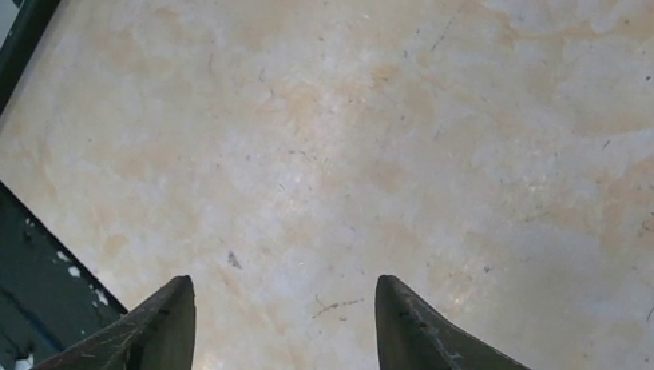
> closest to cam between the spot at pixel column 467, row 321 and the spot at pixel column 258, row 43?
The spot at pixel column 467, row 321 sits closer.
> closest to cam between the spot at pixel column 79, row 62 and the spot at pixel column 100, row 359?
The spot at pixel column 100, row 359 sits closer.
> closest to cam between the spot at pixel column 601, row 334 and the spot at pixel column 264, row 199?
The spot at pixel column 601, row 334 sits closer.
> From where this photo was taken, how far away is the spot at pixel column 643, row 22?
Depth: 9 in.
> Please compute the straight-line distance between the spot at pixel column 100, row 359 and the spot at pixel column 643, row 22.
roughly 9 in
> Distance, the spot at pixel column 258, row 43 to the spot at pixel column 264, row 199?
Just about 3 in.
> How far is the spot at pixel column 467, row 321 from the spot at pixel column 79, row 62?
Roughly 12 in.
